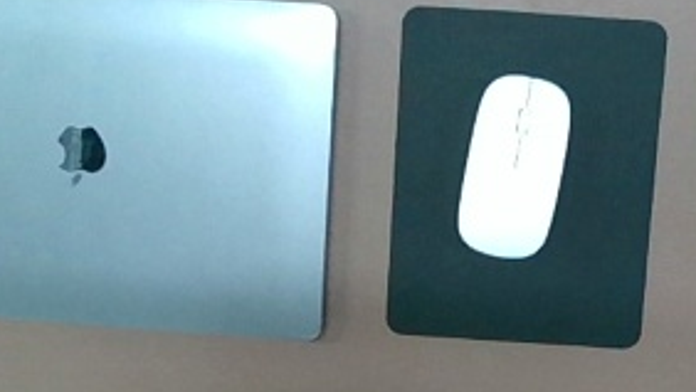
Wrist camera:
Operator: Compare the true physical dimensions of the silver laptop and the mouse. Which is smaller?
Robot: the mouse
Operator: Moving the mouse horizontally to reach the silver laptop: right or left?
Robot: left
